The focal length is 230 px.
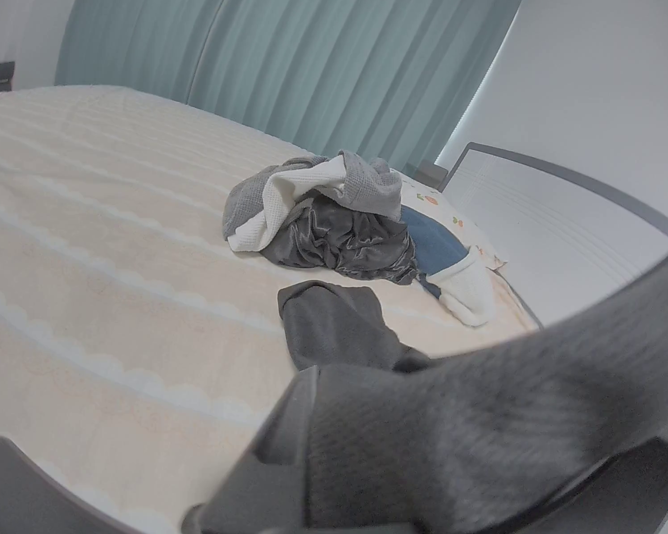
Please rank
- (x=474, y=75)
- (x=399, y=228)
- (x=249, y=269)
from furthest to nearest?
(x=474, y=75), (x=399, y=228), (x=249, y=269)

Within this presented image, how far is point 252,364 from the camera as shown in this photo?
15.5 centimetres

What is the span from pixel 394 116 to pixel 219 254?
1.520 metres

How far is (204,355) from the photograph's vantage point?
141 mm

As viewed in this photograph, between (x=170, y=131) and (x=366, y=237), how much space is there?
587mm

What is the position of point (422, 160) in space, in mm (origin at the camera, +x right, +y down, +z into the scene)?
(625, -733, 1468)

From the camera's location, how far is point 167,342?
13.2cm

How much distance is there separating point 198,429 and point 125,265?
0.147m

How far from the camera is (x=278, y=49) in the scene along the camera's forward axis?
1.018 m

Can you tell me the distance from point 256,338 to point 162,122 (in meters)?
0.723

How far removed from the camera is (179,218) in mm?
232

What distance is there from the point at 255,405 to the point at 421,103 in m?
1.703

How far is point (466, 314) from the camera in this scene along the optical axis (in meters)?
0.351

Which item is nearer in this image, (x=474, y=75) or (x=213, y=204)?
(x=213, y=204)

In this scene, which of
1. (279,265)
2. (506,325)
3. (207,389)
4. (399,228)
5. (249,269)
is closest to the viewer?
(207,389)

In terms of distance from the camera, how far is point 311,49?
1028mm

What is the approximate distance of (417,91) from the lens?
3.922 feet

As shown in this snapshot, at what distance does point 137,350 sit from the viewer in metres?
0.116

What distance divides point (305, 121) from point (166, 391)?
1.535m

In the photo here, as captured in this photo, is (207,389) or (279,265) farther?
(279,265)

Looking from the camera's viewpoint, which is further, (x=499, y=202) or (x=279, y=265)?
(x=499, y=202)

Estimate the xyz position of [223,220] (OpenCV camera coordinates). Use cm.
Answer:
(-13.4, -5.6, 26.0)

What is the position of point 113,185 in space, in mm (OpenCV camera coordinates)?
(-282, -102, 210)
